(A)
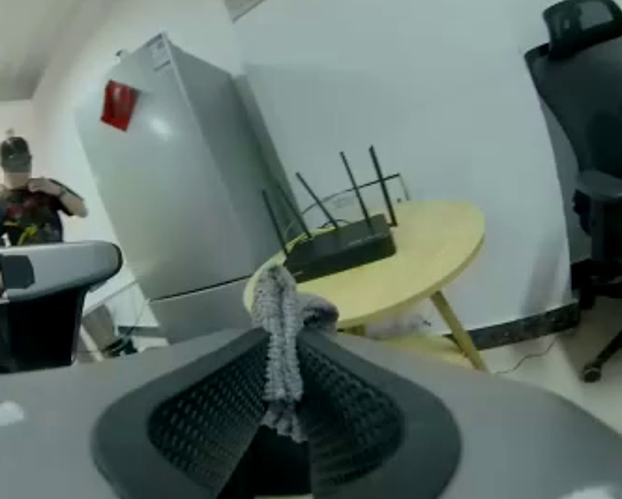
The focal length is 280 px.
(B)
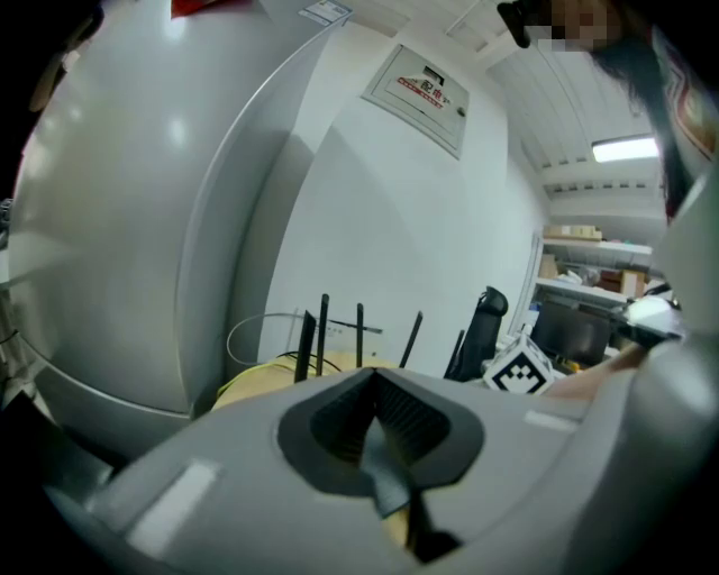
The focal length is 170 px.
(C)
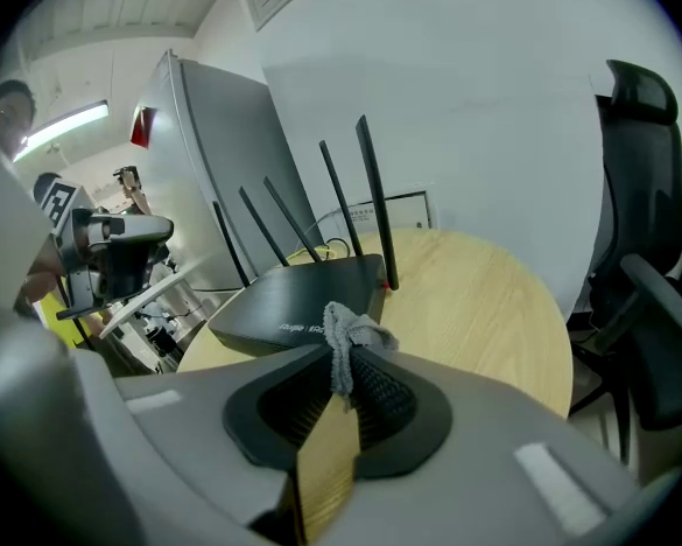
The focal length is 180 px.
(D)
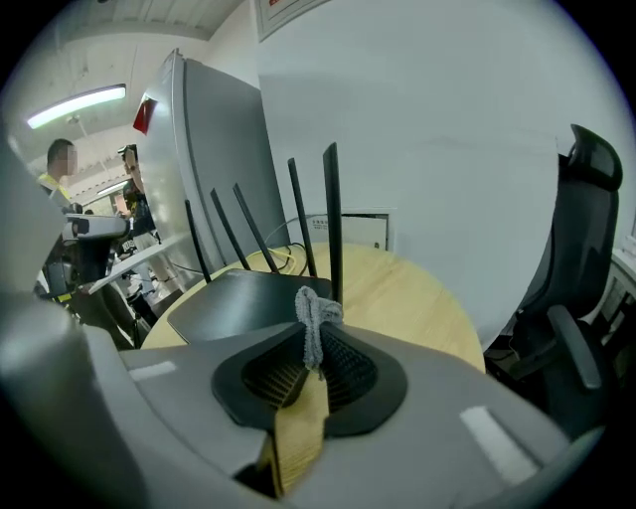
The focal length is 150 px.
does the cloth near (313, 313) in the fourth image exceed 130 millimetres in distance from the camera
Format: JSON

{"estimate": false}

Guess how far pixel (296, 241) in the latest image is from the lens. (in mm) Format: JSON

{"estimate_mm": 617}

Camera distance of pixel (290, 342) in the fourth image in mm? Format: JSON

{"estimate_mm": 83}

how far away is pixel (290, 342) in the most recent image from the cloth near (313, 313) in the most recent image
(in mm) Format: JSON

{"estimate_mm": 28}

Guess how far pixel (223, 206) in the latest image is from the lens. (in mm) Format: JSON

{"estimate_mm": 469}

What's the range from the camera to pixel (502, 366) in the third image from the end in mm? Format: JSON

{"estimate_mm": 155}

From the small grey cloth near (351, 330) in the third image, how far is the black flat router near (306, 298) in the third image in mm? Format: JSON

{"estimate_mm": 115}

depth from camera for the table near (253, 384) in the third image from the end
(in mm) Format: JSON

{"estimate_mm": 262}

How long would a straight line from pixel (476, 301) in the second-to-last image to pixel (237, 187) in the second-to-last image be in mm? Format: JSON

{"estimate_mm": 651}

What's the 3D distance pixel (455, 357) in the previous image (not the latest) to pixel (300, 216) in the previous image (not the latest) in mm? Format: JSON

{"estimate_mm": 789}

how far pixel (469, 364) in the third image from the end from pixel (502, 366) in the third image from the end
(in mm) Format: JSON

{"estimate_mm": 884}

